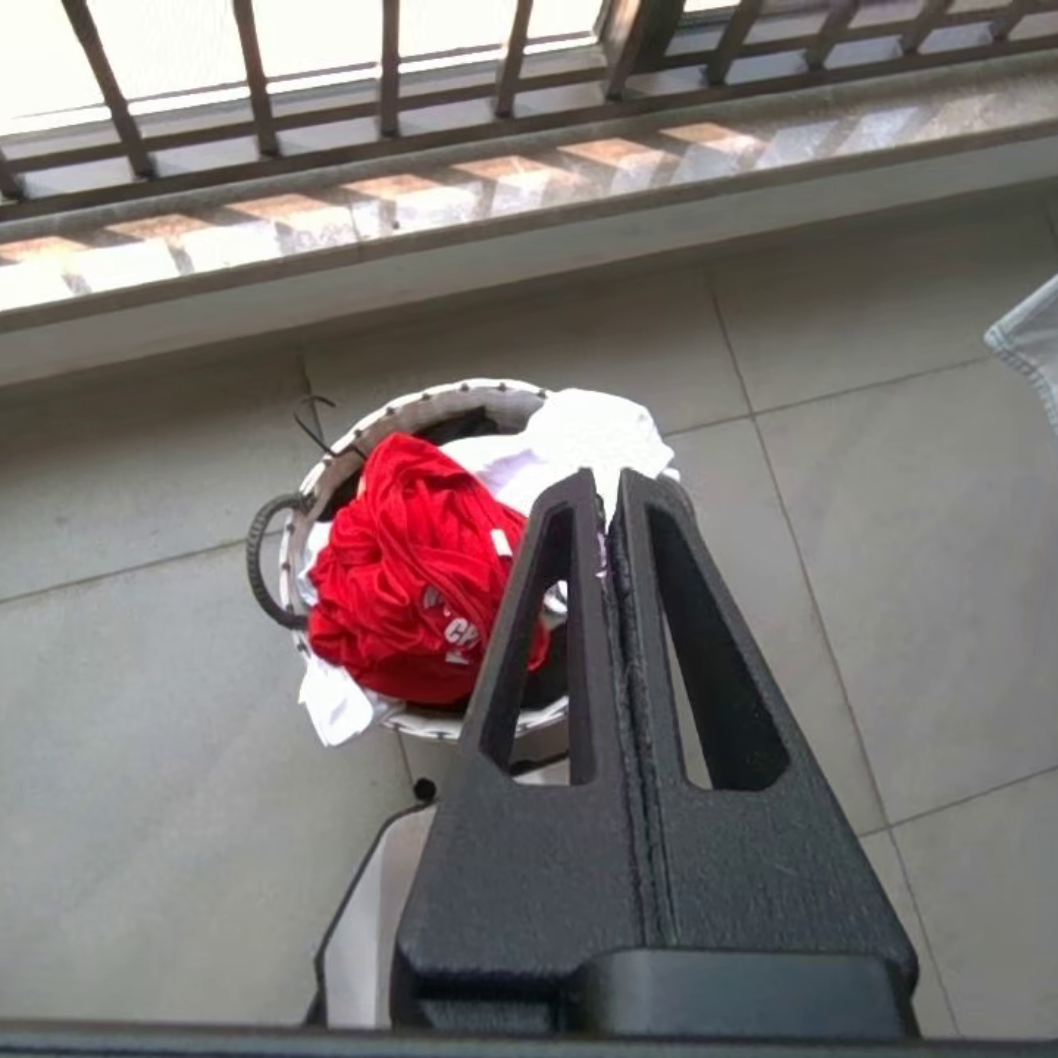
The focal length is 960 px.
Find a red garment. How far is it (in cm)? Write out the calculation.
Position in the image: (410, 570)
Edges: (371, 690), (449, 457)
Span in pixels = sqrt((449 - 371)^2 + (690 - 457)^2) = 246 px
Actual span ≈ 23.9 cm
Distance from the camera = focal length * actual span / span in pixels = 960 * 23.9 / 246 = 93.3 cm
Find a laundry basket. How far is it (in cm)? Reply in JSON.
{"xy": [509, 398], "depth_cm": 101.2}
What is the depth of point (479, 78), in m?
1.05
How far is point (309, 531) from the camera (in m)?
0.96
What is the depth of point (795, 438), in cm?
143.7
